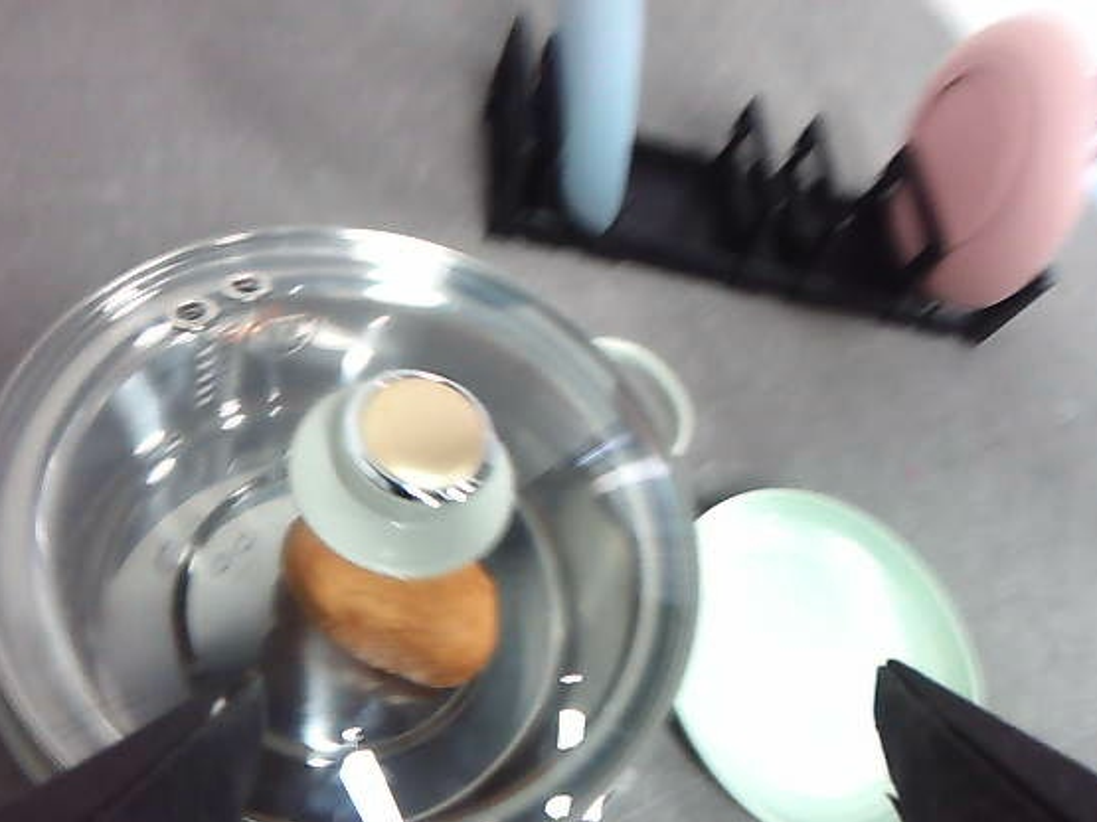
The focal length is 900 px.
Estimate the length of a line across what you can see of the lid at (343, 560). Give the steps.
Real span ≈ 23.7 cm
Edges: (20, 366), (639, 738)
Apparent span = sqrt((639 - 20)^2 + (738 - 366)^2) = 722 px
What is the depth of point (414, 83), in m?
0.634
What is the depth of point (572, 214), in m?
0.574
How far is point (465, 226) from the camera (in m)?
0.585
